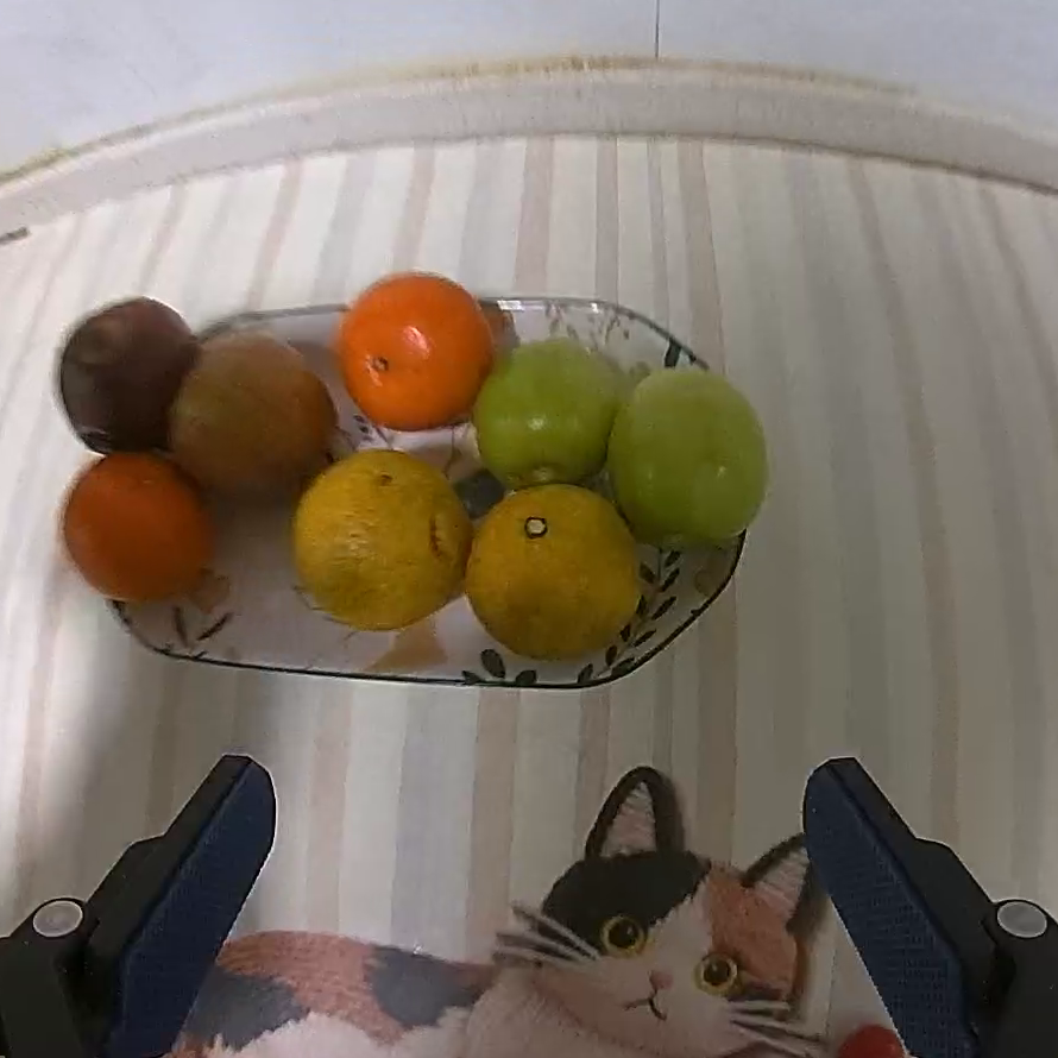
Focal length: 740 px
Input: Should I advise someone starting from the green fruit near column 690, row 441 to search to the right in the image for the orange near column 411, row 339?
A: no B: yes
Output: A: no
Input: Suppose the robot spins its wrist half a turn around the camera's viewing axis. Would the orange near column 411, row 339 then appear right or left of the green fruit near column 690, row 441?
A: left B: right
Output: B: right
